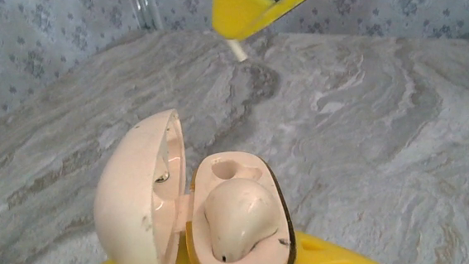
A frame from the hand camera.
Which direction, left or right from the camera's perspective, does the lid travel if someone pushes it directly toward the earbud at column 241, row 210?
right
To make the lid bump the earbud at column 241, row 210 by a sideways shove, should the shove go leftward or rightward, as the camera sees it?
rightward
